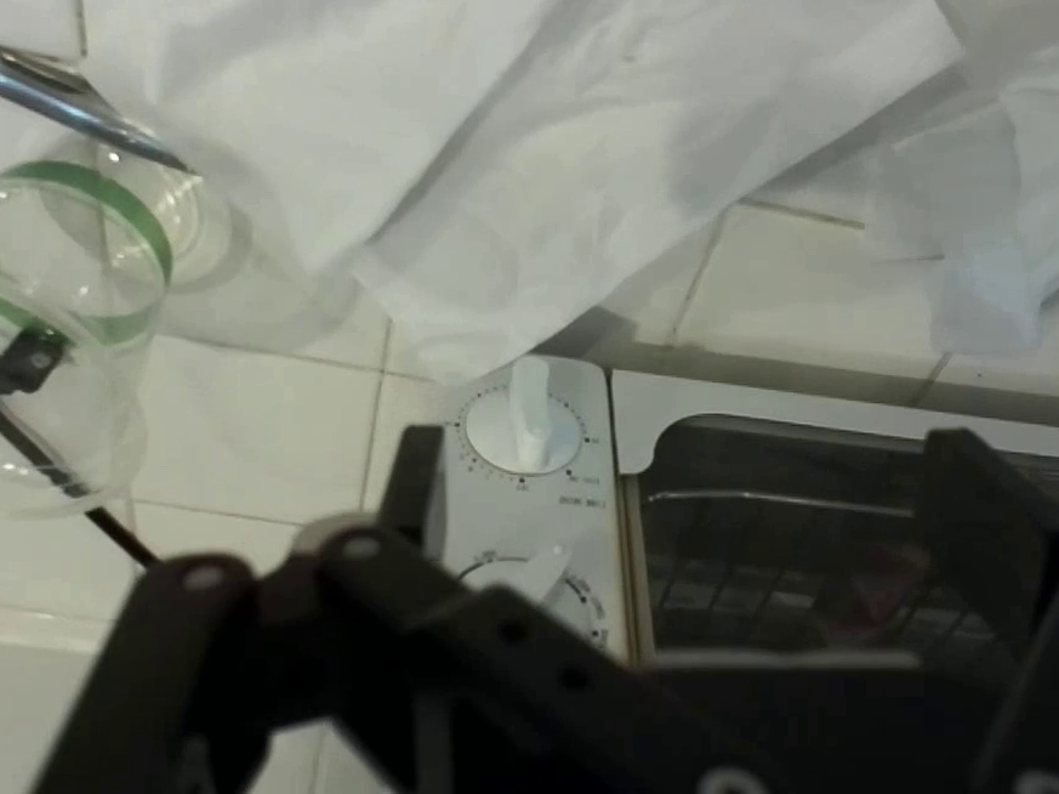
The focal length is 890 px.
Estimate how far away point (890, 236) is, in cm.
32.3
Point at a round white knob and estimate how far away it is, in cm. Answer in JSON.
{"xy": [524, 431], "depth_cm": 28.7}
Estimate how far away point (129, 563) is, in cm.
46.4
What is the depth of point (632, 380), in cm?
33.4
